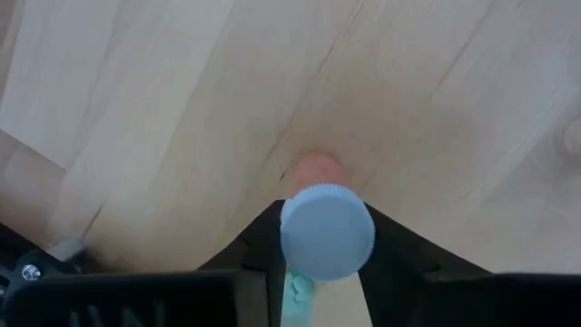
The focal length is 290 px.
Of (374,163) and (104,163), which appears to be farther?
(104,163)

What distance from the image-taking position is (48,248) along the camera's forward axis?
164mm

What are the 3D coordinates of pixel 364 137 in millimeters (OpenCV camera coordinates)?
(32, -13, 133)

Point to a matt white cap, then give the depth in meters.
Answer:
(328, 231), 0.079 meters

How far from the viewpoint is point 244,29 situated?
0.13 meters

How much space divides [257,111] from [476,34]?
0.10 meters

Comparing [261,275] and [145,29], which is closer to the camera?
[261,275]

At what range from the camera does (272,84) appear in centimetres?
13.4

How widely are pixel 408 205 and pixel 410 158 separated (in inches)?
0.89

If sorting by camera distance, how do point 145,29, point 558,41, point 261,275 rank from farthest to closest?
point 145,29 > point 558,41 > point 261,275

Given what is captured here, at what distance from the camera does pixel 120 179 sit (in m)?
0.16

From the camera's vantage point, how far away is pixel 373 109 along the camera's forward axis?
130 mm

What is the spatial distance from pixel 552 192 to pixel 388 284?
10.6 cm

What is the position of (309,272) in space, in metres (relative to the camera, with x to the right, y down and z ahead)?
(0.004, 0.030, 0.082)

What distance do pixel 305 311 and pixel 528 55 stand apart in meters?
0.15

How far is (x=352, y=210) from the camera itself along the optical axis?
7.8 centimetres

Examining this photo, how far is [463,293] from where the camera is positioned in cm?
4.4

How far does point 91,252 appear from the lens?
0.18 m
